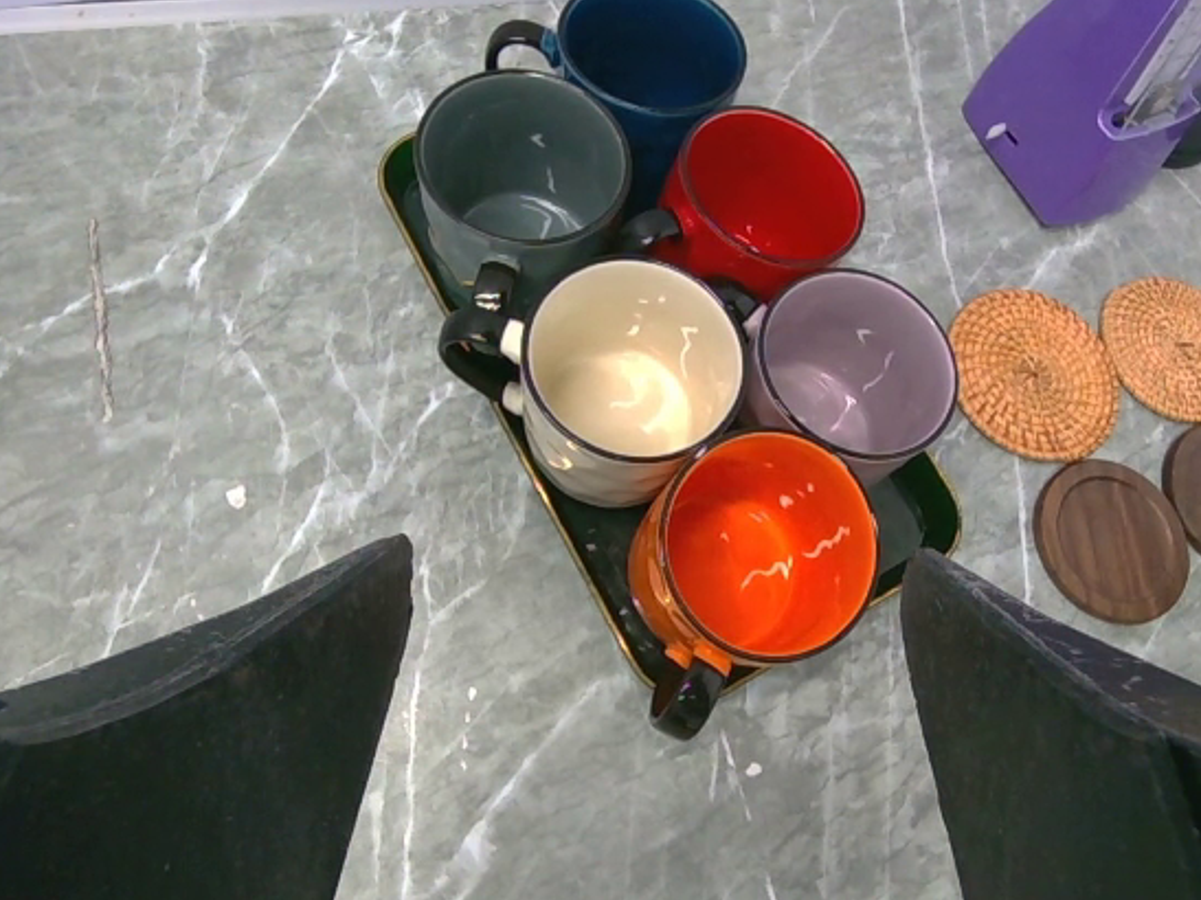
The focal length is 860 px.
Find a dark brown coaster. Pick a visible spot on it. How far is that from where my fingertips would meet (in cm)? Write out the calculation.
Where the fingertips would meet: pixel (654, 564), depth ~ 14.9 cm
Dark brown coaster: pixel (1109, 534), depth ~ 45.5 cm
Forward = object depth - fingertip depth = 45.5 - 14.9 = 30.6 cm
Right of the fingertips ~ 23.0 cm
Down from the fingertips ~ 2.1 cm
Straight-line distance = sqrt(forward**2 + right**2 + down**2) = sqrt(30.6**2 + 23.0**2 + 2.1**2) = 38.3 cm
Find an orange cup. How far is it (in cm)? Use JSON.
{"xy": [751, 560], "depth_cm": 39.9}
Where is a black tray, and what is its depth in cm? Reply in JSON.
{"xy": [914, 501], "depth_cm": 43.8}
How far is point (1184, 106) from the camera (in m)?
0.489
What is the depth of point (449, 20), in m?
0.491
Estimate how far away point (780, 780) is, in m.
0.382
